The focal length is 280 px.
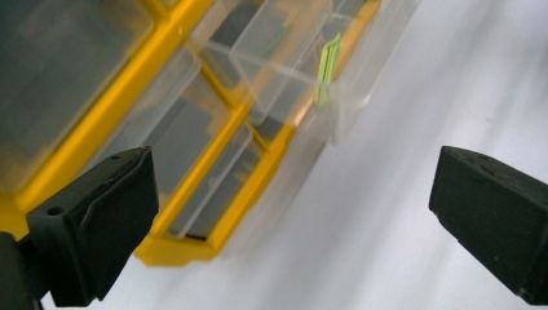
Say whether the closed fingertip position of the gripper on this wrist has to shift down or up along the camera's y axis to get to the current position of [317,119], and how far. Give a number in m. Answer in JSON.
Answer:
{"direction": "up", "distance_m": 0.029}

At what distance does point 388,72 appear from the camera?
1.132 feet

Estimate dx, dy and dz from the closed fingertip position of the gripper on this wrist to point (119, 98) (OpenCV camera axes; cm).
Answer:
(-9.1, -3.6, 3.4)

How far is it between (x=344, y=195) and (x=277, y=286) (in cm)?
11.7

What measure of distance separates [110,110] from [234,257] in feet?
0.715

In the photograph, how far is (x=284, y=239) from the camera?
302 millimetres

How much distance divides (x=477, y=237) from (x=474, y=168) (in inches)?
0.74

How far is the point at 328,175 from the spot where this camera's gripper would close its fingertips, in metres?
0.211

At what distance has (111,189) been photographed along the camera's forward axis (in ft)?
0.226

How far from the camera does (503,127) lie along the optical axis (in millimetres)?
285

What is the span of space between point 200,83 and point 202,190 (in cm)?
9.1

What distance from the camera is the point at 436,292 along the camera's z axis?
9.76 inches

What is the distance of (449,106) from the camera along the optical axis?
30.8 cm

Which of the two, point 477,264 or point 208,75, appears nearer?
point 208,75

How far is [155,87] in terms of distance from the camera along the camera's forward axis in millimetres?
160

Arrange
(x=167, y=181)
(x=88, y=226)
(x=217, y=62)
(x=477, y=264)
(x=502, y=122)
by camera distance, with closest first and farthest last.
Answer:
(x=88, y=226) < (x=217, y=62) < (x=167, y=181) < (x=477, y=264) < (x=502, y=122)

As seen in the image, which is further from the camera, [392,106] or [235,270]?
[392,106]

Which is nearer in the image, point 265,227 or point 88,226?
point 88,226

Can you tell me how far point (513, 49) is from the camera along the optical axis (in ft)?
1.026

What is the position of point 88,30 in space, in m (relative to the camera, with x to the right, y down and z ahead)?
(-0.087, -0.059, 0.131)

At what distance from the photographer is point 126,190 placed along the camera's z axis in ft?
0.243

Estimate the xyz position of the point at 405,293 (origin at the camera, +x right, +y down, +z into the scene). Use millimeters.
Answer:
(121, 128, 254)

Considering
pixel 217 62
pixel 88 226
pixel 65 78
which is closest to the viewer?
pixel 88 226

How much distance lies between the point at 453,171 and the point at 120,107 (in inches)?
6.03

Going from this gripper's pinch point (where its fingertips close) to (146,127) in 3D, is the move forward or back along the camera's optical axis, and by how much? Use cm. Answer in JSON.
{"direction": "forward", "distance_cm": 5.3}

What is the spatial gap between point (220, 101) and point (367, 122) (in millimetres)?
187

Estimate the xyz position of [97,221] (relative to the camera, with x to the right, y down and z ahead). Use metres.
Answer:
(-0.040, 0.015, 0.064)
